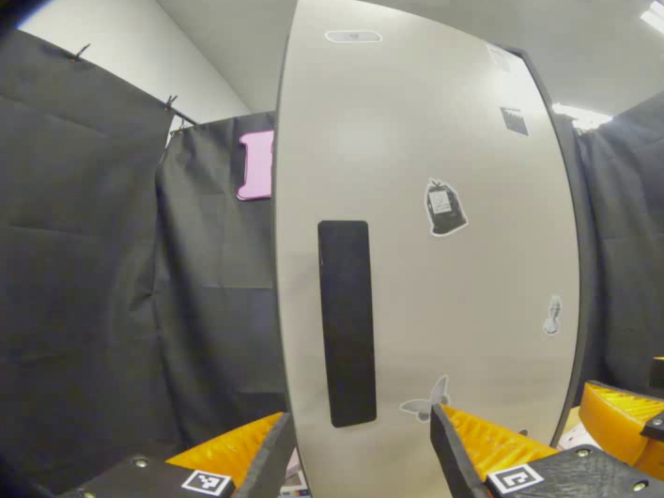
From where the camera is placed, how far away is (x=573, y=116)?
3.372 feet

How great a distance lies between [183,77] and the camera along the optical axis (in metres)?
1.812

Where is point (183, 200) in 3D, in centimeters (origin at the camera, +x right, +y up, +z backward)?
(-60.0, 22.1, -109.3)

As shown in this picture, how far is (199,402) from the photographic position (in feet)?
2.972

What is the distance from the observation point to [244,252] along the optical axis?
1048mm

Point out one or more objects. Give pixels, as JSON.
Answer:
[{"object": "cabinet door", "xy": [427, 270]}, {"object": "tall black handle", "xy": [347, 323]}]

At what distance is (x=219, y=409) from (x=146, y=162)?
3.740 feet

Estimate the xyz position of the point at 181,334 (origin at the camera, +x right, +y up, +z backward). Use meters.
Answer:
(-0.552, -0.346, -0.958)

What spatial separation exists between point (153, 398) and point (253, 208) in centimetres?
89.7

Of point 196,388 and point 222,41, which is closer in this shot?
point 196,388

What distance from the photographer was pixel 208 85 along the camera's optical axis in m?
2.209

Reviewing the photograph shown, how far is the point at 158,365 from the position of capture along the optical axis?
0.884 meters

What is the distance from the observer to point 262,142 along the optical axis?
1176mm

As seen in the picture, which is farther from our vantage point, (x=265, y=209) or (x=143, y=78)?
(x=143, y=78)

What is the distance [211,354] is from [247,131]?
1.051 meters

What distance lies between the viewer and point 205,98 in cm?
215.5

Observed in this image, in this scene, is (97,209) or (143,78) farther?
(143,78)

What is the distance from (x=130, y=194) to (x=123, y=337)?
0.587m
